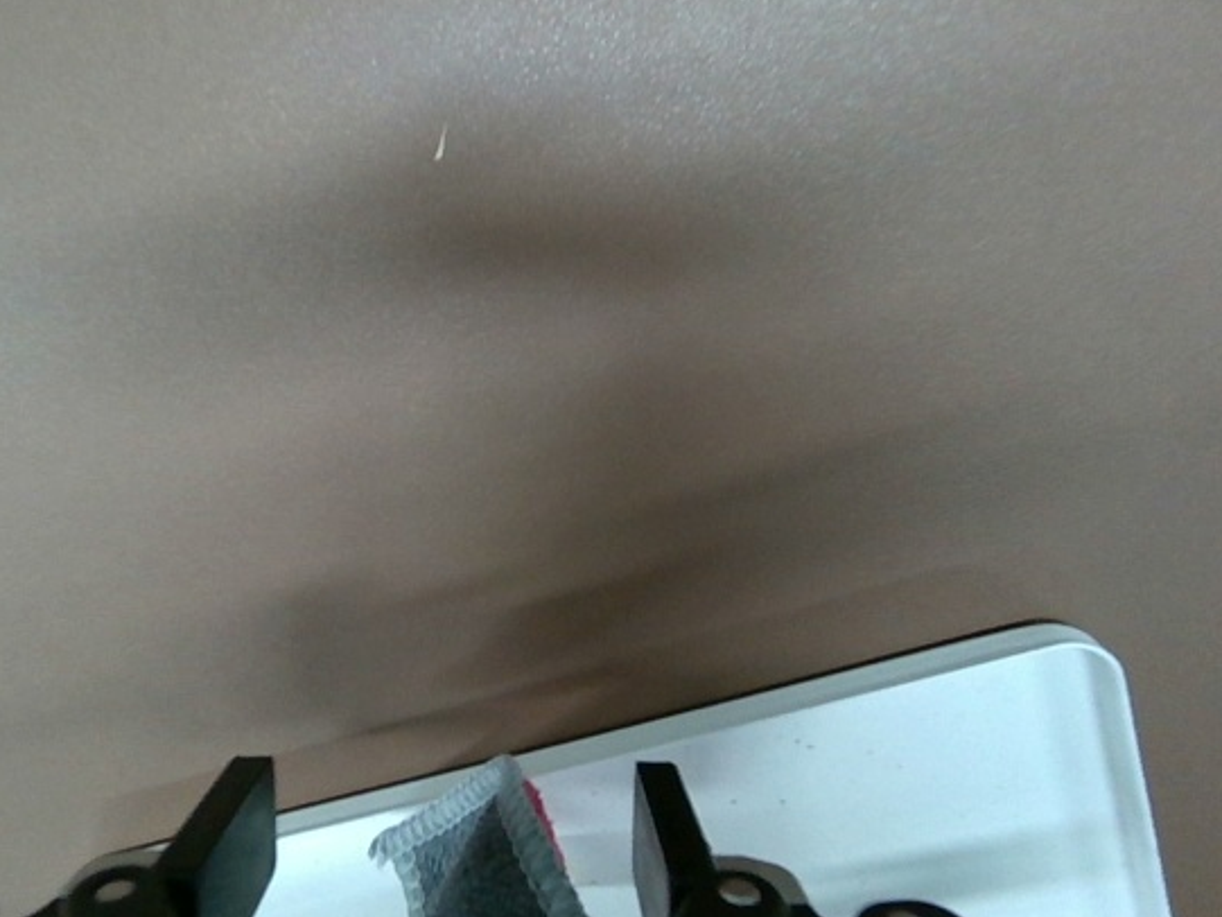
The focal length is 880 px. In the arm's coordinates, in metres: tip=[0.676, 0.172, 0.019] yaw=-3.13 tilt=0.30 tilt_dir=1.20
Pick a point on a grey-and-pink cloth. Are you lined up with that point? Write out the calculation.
Grey-and-pink cloth: at (489, 909)
Going straight down, the gripper lands at: (474, 709)
Gap right in the picture ≈ 0.009 m
Gap up in the picture ≈ -0.003 m
Picture right, in the arm's axes = (cos(yaw), sin(yaw)) = (cos(-3.13), sin(-3.13)) = (-1.000, -0.012)
Picture up, in the arm's axes = (-sin(yaw), cos(yaw)) = (0.012, -1.000)
Move = gap right × picture right + gap up × picture up = 0.009 × (-1.000, -0.012) + (-0.003) × (0.012, -1.000) = (-0.009, 0.003) m
Target = tip + move = (0.676, 0.172) + (-0.009, 0.003) = (0.667, 0.175) m
Length of the move = √((-0.009)² + 0.003²) = 0.009 m
Lined up (within 0.02 m)? 0.009 < 0.02, so yes
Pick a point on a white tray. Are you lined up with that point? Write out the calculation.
White tray: at (954, 760)
Going straight down, the gripper lands at: (474, 709)
Gap right in the picture ≈ 0.098 m
Gap up in the picture ≈ -0.003 m
Picture right, in the arm's axes = (cos(yaw), sin(yaw)) = (cos(-3.13), sin(-3.13)) = (-1.000, -0.012)
Picture up, in the arm's axes = (-sin(yaw), cos(yaw)) = (0.012, -1.000)
Move = gap right × picture right + gap up × picture up = 0.098 × (-1.000, -0.012) + (-0.003) × (0.012, -1.000) = (-0.098, 0.002) m
Target = tip + move = (0.676, 0.172) + (-0.098, 0.002) = (0.578, 0.174) m
Length of the move = √((-0.098)² + 0.002²) = 0.098 m
Lined up (within 0.02 m)? 0.098 ≥ 0.02, so no
